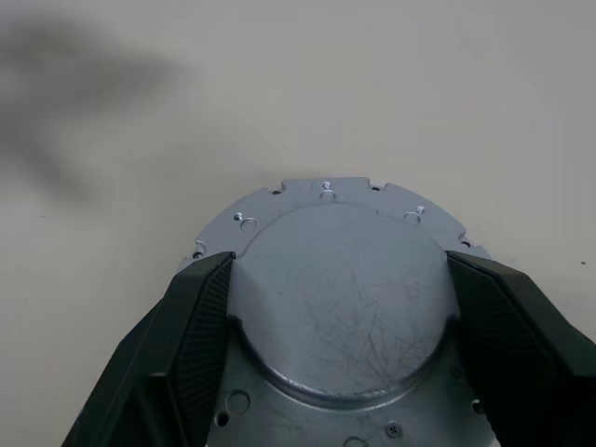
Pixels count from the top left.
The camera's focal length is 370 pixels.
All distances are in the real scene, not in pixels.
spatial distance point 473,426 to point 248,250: 6.4 cm
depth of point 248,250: 9.7 cm
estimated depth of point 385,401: 7.7 cm
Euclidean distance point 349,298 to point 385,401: 2.3 cm
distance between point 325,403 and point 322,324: 1.7 cm
